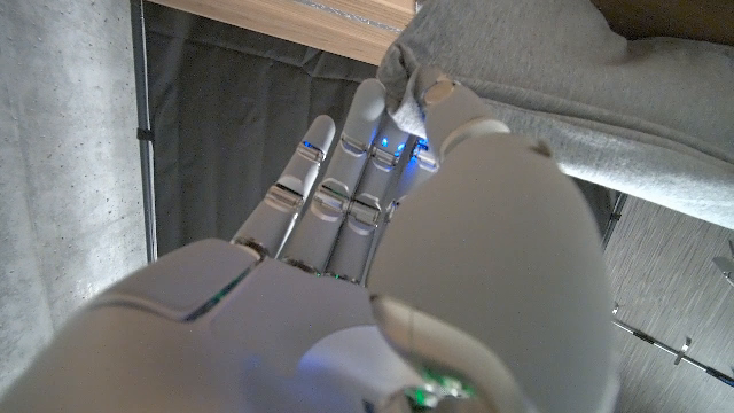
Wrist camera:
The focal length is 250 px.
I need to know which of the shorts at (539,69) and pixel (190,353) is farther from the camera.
the shorts at (539,69)
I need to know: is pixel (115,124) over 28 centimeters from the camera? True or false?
true
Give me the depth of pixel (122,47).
~61.2 centimeters
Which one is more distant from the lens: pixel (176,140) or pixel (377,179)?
pixel (176,140)
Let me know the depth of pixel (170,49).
~59.6 centimeters
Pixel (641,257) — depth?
~148.4 centimeters
